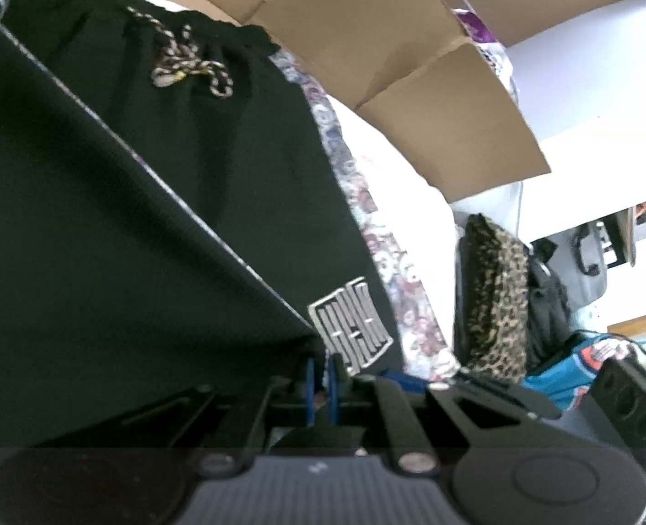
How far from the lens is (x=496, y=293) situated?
43.6 centimetres

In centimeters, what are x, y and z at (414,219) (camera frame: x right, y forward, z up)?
(12.3, 44.2, 5.9)

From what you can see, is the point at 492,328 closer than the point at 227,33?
No

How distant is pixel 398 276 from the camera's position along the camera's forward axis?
37.2cm

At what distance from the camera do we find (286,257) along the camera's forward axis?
0.266 m

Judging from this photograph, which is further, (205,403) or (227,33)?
(227,33)

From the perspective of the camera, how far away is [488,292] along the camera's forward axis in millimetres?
444

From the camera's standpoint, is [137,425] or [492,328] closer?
[137,425]

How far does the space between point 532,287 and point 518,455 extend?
712mm

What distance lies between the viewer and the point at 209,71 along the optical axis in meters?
0.248

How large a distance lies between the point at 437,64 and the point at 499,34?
0.404 meters

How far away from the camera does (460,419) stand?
7.3cm

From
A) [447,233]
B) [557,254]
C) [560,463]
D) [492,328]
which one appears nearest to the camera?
[560,463]

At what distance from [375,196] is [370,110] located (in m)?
0.164

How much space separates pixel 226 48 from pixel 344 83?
0.735 ft

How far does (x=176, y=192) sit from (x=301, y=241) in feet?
0.374

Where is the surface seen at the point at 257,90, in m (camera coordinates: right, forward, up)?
(-0.061, 0.288, 0.165)

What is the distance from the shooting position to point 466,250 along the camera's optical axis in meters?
0.508

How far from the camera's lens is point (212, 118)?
9.67 inches

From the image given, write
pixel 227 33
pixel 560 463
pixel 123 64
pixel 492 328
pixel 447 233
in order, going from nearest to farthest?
pixel 560 463 → pixel 123 64 → pixel 227 33 → pixel 492 328 → pixel 447 233

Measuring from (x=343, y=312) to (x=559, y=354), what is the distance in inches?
20.69

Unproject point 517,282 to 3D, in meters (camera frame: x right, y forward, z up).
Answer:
(0.326, 0.500, -0.028)

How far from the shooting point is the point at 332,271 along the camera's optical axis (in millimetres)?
301
